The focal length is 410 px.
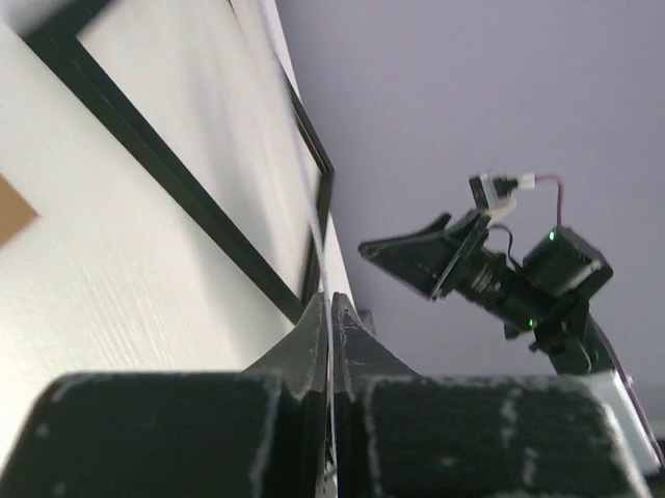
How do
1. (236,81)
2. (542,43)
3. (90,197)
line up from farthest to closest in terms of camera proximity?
(542,43), (236,81), (90,197)

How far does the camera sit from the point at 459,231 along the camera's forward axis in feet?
1.330

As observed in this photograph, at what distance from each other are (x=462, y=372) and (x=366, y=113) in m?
0.601

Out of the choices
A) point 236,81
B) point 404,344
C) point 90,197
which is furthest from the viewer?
point 404,344

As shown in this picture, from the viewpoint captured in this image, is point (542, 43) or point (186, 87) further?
point (542, 43)

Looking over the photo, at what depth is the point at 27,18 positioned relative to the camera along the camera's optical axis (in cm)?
26.7

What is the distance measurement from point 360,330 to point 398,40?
0.735 meters

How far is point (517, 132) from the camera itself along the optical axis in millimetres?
723

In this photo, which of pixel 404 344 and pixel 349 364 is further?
pixel 404 344

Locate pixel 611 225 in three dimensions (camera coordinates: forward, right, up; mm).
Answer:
(744, 510, 49)

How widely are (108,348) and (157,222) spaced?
0.377ft

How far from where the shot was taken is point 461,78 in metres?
0.713

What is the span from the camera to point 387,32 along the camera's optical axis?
0.716 meters

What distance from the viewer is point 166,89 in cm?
39.0

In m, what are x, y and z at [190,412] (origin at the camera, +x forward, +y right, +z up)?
(0.032, -0.011, -0.013)

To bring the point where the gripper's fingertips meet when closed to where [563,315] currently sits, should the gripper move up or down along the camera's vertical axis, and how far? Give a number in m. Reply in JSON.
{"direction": "down", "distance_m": 0.049}

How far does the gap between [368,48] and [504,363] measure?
704mm

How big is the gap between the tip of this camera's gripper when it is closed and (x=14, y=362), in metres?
0.205

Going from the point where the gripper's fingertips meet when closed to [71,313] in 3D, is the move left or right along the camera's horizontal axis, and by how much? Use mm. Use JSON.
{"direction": "left", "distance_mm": 174}

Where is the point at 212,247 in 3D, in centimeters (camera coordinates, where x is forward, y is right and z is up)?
(42.2, -12.9, 0.5)

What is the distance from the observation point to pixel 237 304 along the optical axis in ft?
1.470

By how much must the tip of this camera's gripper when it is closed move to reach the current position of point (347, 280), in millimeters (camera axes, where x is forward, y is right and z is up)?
(670, 25, -39)

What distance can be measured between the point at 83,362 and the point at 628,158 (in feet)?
2.759

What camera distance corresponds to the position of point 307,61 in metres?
0.764

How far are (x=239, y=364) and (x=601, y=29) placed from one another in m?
0.743

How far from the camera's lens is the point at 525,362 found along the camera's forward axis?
2.854ft

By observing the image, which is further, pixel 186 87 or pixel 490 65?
pixel 490 65
